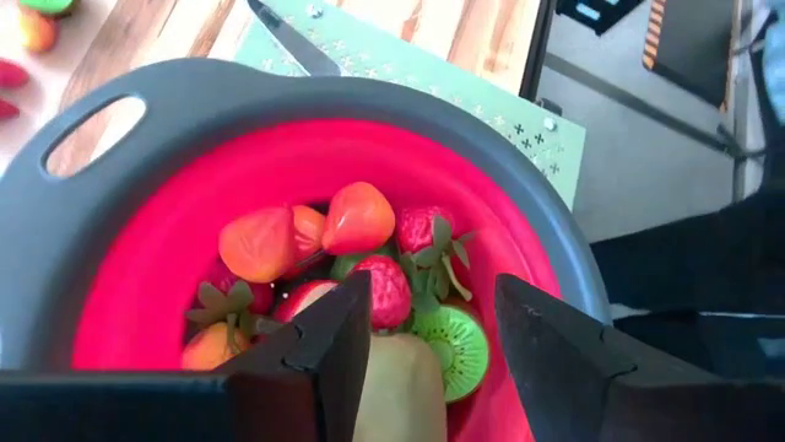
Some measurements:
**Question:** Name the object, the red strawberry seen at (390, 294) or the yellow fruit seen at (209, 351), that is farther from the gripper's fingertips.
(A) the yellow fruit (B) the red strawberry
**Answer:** A

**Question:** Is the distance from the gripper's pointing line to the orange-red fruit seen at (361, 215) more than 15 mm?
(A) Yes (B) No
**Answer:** A

